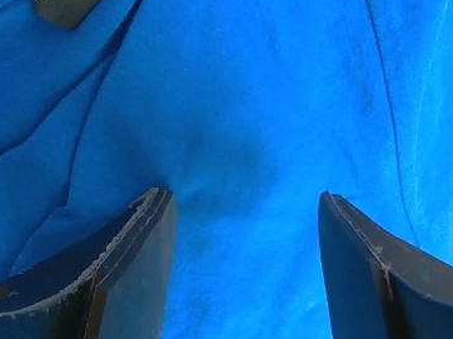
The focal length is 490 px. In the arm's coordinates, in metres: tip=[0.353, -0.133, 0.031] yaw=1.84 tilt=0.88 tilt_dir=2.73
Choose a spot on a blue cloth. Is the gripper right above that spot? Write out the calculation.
Blue cloth: at (277, 51)
Going straight down, the gripper lands at: (218, 193)
Error right in the image ≈ 0.025 m
Error up in the image ≈ 0.044 m
Image right, in the arm's axes = (cos(yaw), sin(yaw)) = (cos(1.84), sin(1.84)) = (-0.266, 0.964)
Image up, in the arm's axes = (-sin(yaw), cos(yaw)) = (-0.964, -0.266)
Move = error right · image right + error up · image up = 0.025 · (-0.266, 0.964) + 0.044 · (-0.964, -0.266) = (-0.049, 0.012) m
Goal = tip + move = (0.353, -0.133) + (-0.049, 0.012) = (0.304, -0.121) m
Length of the move = √((-0.049)² + 0.012²) = 0.050 m
Lined up (within 0.02 m)? 0.050 ≥ 0.02, so no
